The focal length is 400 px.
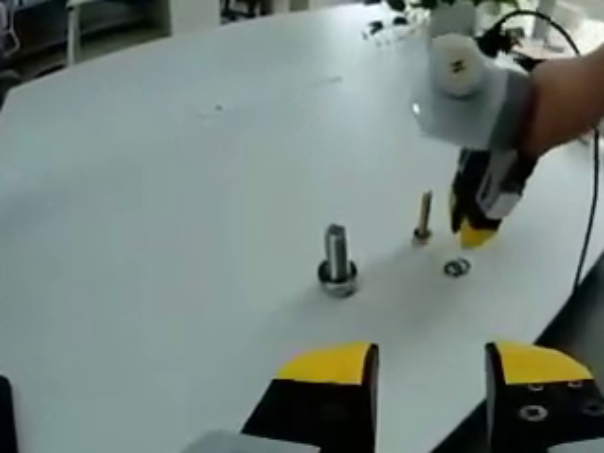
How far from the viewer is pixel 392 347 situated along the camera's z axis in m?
0.316

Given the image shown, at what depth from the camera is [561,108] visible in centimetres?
22.9

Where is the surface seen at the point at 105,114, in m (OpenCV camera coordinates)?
(-0.398, -0.190, 0.697)

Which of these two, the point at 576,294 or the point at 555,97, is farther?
the point at 576,294

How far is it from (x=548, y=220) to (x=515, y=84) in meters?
0.246

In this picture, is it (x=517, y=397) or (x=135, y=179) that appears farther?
(x=135, y=179)

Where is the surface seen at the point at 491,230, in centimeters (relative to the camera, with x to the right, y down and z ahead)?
(16.3, 0.6, 32.2)

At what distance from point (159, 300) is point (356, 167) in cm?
29.6

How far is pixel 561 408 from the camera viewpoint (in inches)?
2.70

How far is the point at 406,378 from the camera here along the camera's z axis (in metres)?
0.295

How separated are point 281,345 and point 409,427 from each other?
12.2 cm

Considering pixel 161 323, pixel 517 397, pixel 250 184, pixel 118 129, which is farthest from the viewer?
pixel 118 129

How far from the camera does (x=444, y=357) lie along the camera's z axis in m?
0.303

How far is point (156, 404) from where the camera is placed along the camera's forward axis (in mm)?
293

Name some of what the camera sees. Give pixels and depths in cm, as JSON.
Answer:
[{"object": "round white table", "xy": [154, 198], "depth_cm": 49.2}, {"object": "large threaded steel stud", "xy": [339, 260], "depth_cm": 34.0}, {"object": "small flat steel washer", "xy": [457, 268], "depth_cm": 37.1}, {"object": "smaller slim steel bolt", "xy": [423, 218], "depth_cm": 38.5}]

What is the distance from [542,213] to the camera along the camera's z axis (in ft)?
1.365

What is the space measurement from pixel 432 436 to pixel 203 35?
1144 millimetres

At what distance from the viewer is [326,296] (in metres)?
0.364
